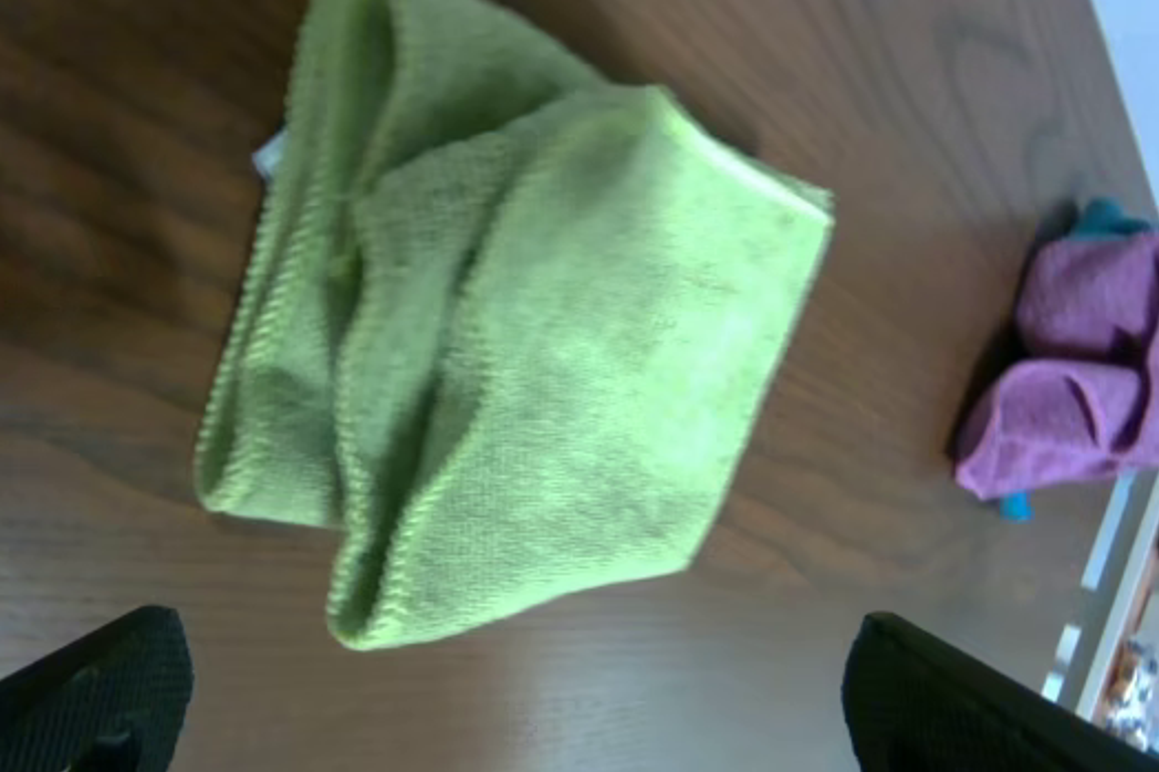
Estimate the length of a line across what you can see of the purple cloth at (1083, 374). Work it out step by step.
Physical span ≈ 15.0 cm
Opposite edges: (1083, 240), (1083, 478)
Span in pixels = 478 − 240 = 238 px
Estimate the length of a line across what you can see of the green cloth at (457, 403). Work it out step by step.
Physical span ≈ 13.6 cm
Opposite edges: (362, 646), (589, 69)
Span in pixels = √((589 − 362)² + (646 − 69)²) = 620 px
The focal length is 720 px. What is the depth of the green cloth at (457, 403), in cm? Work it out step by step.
Depth = focal length × physical span / span in pixels = 720 × 13.6 / 620 = 15.8 cm
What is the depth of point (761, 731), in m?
0.358
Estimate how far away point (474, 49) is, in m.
0.144
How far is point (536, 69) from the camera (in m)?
0.155
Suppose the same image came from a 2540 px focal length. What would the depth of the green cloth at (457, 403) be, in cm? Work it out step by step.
Depth = focal length × physical span / span in pixels = 2540 × 13.6 / 620 = 55.7 cm
